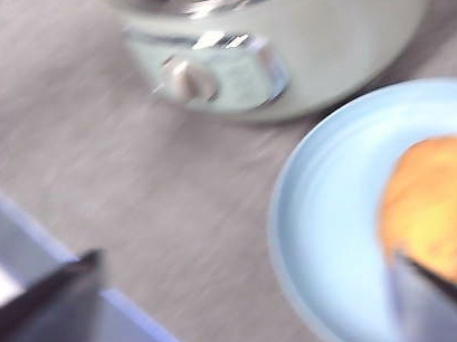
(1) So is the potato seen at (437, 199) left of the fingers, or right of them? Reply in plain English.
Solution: Right, no doubt.
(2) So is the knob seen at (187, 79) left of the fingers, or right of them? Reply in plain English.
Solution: Left, no doubt.
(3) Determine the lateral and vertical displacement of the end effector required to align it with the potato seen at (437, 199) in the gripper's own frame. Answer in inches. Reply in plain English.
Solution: You'd move 4.1 inches right and 1.7 inches down.
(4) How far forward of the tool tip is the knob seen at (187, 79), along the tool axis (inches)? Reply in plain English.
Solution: That'd be 8.8 inches.
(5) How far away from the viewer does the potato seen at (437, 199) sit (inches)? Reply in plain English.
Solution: It's 10.7 inches away.
